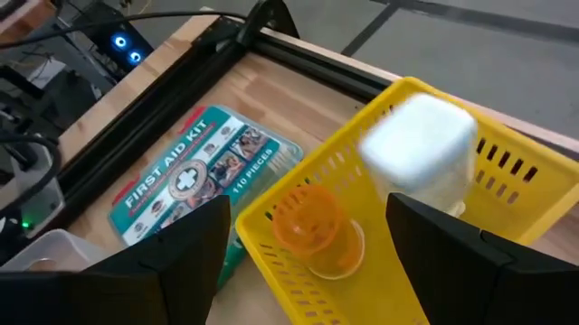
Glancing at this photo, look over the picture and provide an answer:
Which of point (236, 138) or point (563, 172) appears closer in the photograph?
point (563, 172)

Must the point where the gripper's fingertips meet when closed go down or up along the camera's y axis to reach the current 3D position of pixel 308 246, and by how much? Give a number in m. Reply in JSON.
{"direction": "down", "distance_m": 0.033}

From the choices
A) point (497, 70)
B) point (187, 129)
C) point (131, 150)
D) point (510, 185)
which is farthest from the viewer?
point (497, 70)

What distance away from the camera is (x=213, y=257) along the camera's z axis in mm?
87

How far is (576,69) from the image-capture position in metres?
1.032

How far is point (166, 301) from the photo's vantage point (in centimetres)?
6.1

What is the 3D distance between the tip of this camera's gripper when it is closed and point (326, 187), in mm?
102

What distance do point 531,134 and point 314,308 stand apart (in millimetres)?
179

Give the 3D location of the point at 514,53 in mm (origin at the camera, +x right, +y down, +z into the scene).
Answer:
(902, -431, 1156)

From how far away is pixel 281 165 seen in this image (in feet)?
0.725

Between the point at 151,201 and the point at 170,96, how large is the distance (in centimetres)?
17.4

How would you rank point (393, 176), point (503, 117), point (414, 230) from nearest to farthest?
point (414, 230) → point (393, 176) → point (503, 117)

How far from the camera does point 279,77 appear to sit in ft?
1.095

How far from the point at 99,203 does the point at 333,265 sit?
0.931 ft

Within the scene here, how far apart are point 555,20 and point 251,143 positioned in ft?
5.075

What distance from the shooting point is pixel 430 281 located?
0.268 ft

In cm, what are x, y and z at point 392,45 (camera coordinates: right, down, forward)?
(51.2, -56.9, 142.8)

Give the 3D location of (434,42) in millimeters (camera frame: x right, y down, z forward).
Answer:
(676, -547, 1339)

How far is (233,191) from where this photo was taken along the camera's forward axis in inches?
8.47

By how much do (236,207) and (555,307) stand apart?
18.2 cm

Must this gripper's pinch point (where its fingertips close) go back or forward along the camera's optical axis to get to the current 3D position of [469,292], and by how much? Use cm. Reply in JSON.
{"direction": "back", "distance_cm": 4.3}

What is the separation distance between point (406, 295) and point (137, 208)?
210 millimetres

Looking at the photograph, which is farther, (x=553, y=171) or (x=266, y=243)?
(x=266, y=243)

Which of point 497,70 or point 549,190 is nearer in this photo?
point 549,190

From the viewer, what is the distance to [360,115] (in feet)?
0.652

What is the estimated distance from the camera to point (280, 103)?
12.29 inches

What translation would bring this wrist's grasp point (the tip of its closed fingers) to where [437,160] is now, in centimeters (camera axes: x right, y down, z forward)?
(5.7, -1.9, 2.2)
